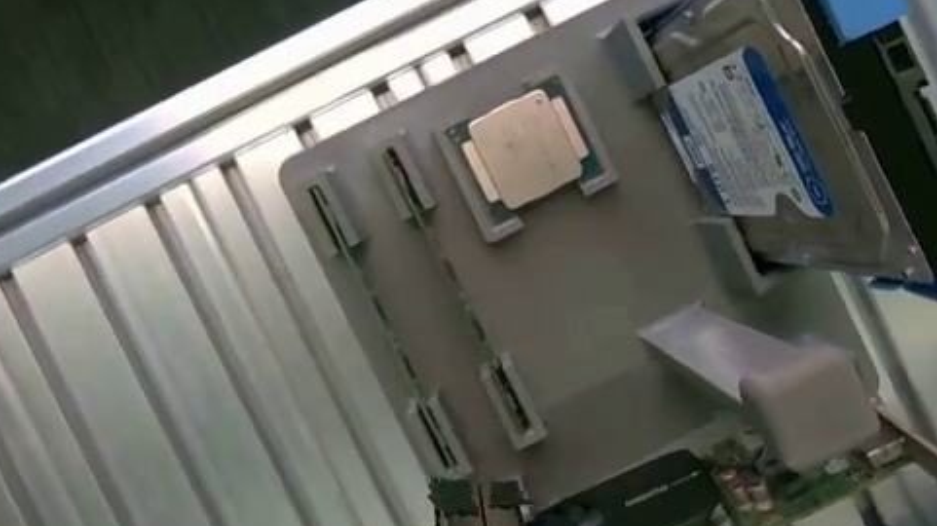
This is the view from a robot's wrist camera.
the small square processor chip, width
5.0 cm

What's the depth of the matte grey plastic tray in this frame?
34.9 cm

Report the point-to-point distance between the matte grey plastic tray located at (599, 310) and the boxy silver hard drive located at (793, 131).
14.0 cm

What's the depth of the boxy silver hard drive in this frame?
23.1 cm

